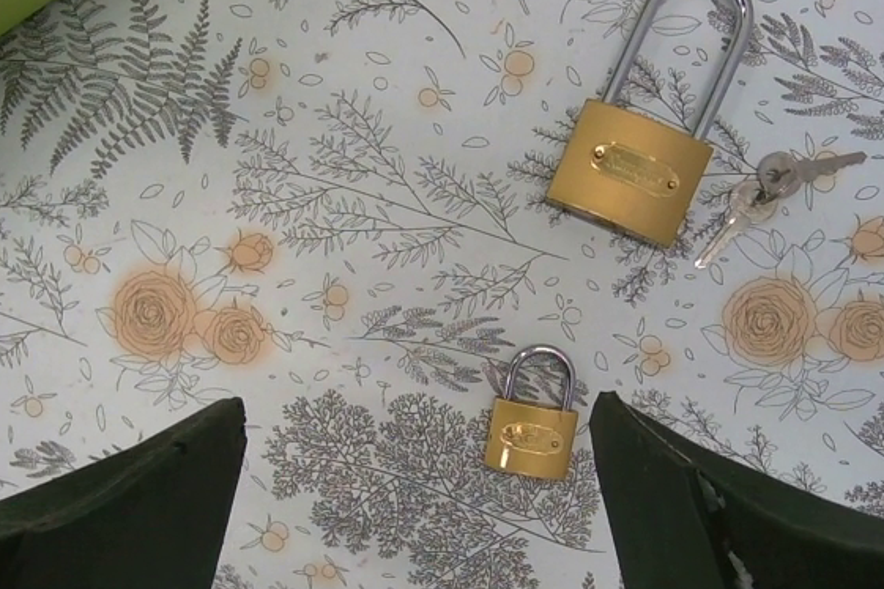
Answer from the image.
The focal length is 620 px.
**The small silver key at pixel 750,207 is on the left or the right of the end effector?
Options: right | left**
right

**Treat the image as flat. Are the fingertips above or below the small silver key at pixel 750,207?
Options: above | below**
below

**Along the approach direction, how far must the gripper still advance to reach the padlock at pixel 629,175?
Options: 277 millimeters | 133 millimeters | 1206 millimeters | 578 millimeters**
133 millimeters

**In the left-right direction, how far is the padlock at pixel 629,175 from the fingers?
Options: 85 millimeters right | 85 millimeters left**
85 millimeters right

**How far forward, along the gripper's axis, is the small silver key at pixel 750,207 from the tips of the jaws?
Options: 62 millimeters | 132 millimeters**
132 millimeters

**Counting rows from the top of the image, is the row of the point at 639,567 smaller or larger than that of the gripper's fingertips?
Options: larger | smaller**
larger

